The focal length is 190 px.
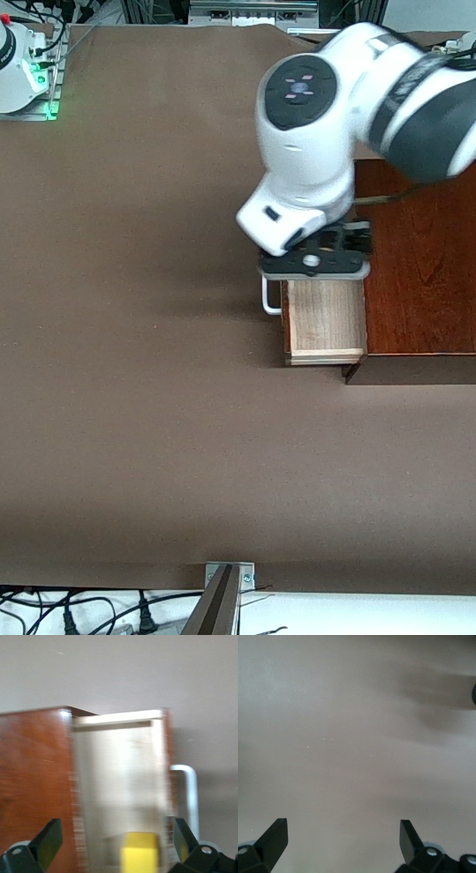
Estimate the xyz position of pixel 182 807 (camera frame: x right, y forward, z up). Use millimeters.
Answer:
(143, 427, -120)

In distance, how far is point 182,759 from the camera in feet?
1.369

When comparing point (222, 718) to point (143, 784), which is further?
point (222, 718)

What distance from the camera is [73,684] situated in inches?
17.52

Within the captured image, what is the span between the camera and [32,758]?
0.829ft

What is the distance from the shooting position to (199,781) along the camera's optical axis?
415 mm

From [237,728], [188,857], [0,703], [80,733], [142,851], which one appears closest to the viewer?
[188,857]

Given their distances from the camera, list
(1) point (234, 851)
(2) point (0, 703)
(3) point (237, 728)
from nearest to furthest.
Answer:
(3) point (237, 728), (1) point (234, 851), (2) point (0, 703)

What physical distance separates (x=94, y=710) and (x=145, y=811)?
0.260m

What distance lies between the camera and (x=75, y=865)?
0.846 ft

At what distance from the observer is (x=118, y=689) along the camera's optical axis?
42.7cm

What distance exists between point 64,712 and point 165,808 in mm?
180

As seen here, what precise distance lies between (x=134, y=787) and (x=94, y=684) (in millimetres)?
265

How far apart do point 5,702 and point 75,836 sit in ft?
1.310

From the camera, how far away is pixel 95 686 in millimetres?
436

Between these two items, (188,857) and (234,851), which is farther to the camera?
(234,851)

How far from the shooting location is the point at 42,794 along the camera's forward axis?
10.06 inches

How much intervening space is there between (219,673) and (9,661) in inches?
18.97

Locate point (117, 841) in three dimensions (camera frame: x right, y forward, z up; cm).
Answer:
(-0.3, 30.8, -14.1)

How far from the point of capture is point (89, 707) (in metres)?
0.444

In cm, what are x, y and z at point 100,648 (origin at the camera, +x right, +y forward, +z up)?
(-4.1, 42.5, 23.4)

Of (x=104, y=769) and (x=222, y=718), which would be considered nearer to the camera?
(x=104, y=769)

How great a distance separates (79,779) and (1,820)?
4.97 inches
